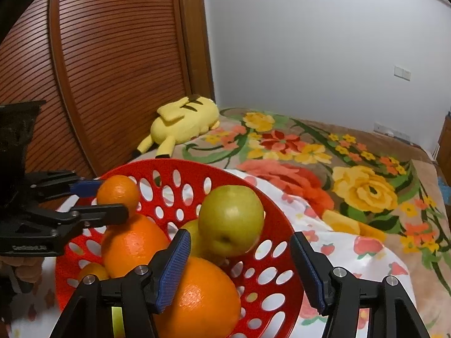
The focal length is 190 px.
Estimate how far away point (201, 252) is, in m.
0.172
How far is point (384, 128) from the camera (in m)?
1.408
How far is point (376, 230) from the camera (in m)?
0.487
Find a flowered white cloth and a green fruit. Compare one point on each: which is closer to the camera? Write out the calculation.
Flowered white cloth: pixel (344, 244), depth ~ 37.5 cm
Green fruit: pixel (231, 220), depth ~ 13.7 cm
Depths: 13.7 < 37.5
Answer: green fruit
